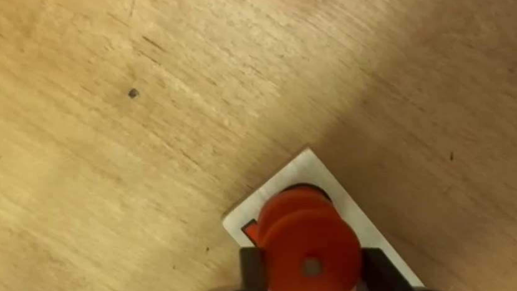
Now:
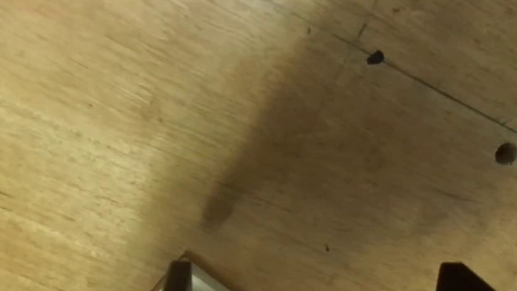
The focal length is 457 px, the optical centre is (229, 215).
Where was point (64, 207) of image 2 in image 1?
[210, 70]
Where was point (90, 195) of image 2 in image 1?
[237, 62]
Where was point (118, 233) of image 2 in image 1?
[254, 105]
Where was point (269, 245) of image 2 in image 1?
[395, 143]
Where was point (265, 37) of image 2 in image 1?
out of view
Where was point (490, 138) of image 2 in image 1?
out of view
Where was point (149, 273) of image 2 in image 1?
[273, 151]
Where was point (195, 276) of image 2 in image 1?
[318, 161]
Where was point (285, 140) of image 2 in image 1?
[436, 37]
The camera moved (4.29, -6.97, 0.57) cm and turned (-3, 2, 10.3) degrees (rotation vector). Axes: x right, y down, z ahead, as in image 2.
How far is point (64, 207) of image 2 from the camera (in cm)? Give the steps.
In image 1: (210, 70)
Lens distortion: small
Without the rotation = (210, 70) rotated by (3, -2, -10.3) degrees = (165, 50)
Disparity in y = 50 - 207 = -157 px
Pixels from centre = 50 - 215 = -165 px
Depth = (focal length * move down - pixels from centre * move ahead) / disparity = (457 * (-6.97) - (-165) * 0.57) / (-157) = (-3185.29 - (-94.05)) / (-157) = -3091.24 / (-157) = 19.7 cm
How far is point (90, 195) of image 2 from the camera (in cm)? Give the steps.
In image 1: (237, 62)
Lens distortion: small
Without the rotation = (237, 62) rotated by (3, -2, -10.3) degrees = (191, 37)
Disparity in y = 37 - 195 = -158 px
Pixels from centre = 37 - 215 = -178 px
Depth = (focal length * move down - pixels from centre * move ahead) / disparity = (457 * (-6.97) - (-178) * 0.57) / (-158) = (-3185.29 - (-101.46)) / (-158) = -3083.83 / (-158) = 19.5 cm
